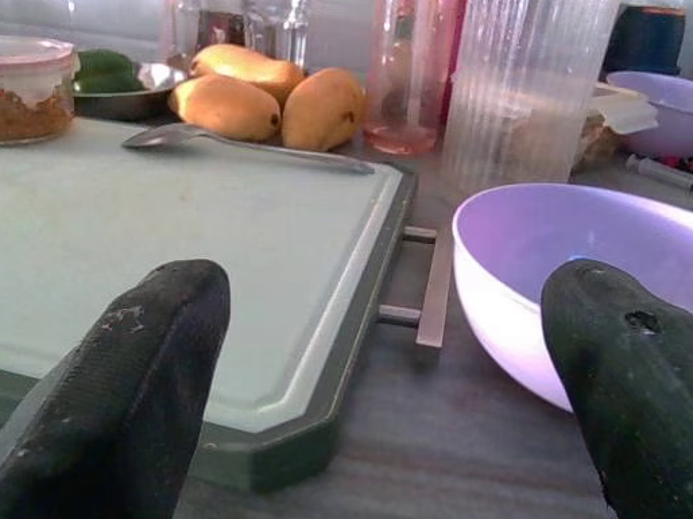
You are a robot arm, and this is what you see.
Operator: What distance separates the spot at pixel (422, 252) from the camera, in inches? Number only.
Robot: 12.6
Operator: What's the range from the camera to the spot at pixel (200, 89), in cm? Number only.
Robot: 44.7
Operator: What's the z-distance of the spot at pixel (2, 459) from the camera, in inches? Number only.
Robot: 2.2
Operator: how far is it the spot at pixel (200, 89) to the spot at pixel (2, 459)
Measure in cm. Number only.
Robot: 43.1
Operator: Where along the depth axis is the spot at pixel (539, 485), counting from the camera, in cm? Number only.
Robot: 19.0
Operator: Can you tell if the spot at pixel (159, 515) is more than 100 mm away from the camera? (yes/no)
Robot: No.
